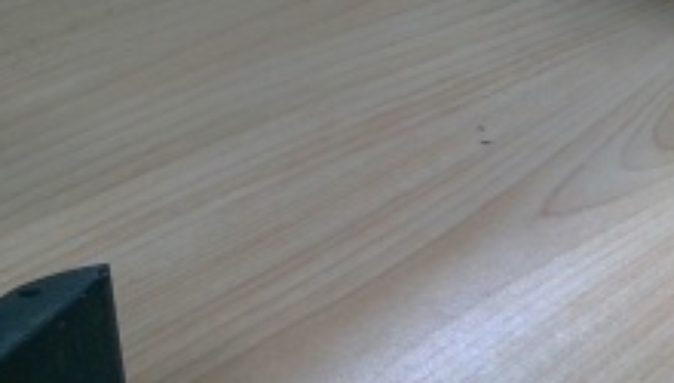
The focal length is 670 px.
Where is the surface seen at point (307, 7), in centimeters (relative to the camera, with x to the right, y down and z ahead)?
(-0.8, -5.2, 19.5)

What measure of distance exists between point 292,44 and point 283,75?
14 millimetres

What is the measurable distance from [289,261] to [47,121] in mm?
73

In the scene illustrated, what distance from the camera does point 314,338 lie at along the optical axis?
115mm

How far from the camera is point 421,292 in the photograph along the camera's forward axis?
0.399 feet

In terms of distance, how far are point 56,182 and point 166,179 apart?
0.077 feet

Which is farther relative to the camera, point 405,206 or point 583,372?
point 405,206

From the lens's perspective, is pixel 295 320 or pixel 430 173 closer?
pixel 295 320

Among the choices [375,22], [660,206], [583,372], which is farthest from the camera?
[375,22]

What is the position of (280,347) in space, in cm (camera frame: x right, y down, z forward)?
(-1.0, 2.7, 11.4)

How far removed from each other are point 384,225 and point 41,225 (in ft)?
0.226

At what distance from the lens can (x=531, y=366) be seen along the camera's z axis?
0.360 ft

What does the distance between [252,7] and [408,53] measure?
0.161 ft

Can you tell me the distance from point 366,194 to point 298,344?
1.53 inches

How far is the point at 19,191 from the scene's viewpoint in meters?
0.144

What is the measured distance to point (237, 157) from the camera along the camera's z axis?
0.150 meters

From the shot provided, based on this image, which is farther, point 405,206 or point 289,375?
point 405,206

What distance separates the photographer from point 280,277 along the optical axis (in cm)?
12.5

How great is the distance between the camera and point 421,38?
18.2 cm

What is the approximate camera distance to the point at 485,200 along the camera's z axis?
0.138 m

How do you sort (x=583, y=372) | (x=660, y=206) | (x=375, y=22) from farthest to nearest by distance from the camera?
(x=375, y=22) → (x=660, y=206) → (x=583, y=372)

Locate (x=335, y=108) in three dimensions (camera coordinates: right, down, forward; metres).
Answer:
(0.000, -0.019, 0.161)

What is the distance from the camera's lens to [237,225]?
0.135 metres
